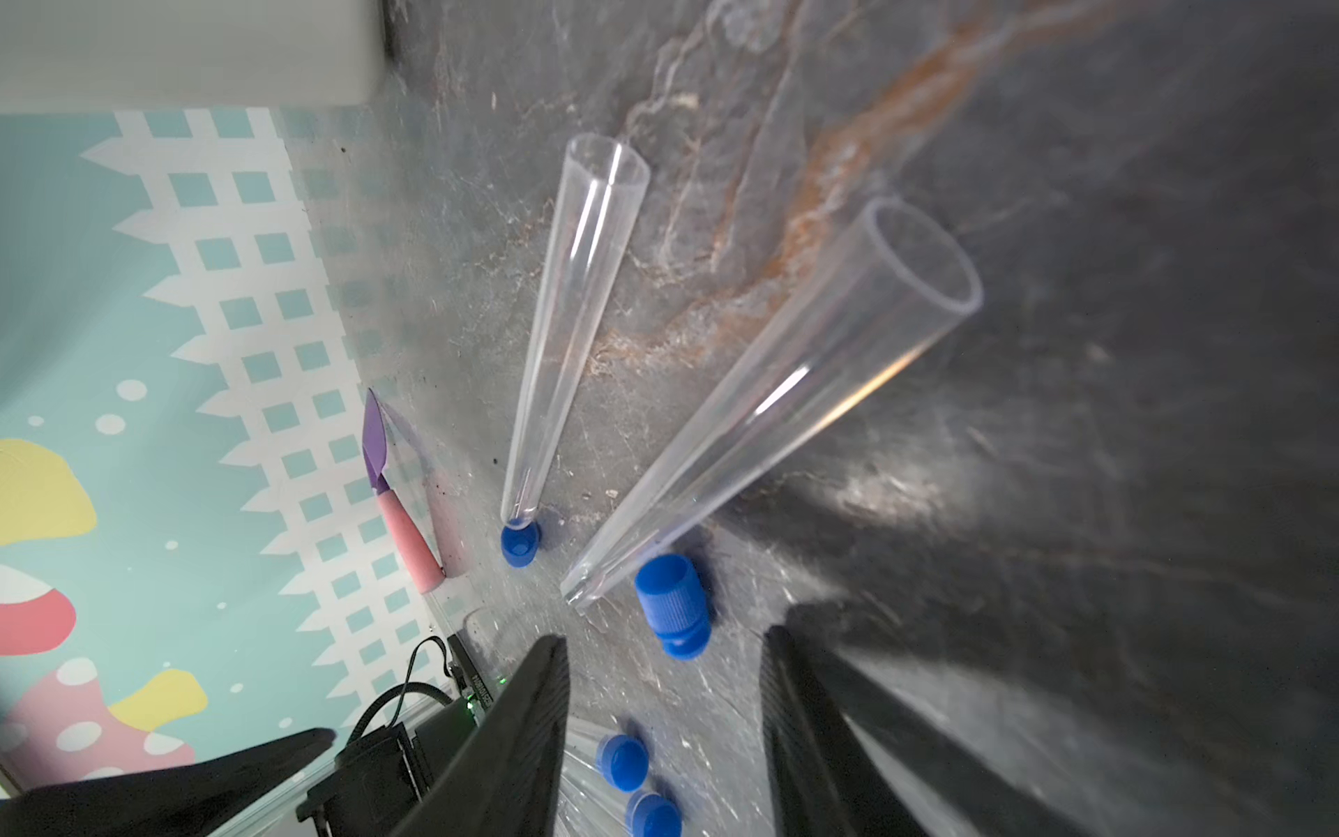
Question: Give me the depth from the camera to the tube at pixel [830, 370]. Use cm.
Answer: 7.0

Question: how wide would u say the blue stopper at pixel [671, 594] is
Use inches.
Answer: 0.6

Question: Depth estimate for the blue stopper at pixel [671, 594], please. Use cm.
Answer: 10.4

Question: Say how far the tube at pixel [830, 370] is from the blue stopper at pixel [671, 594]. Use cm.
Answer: 6.0

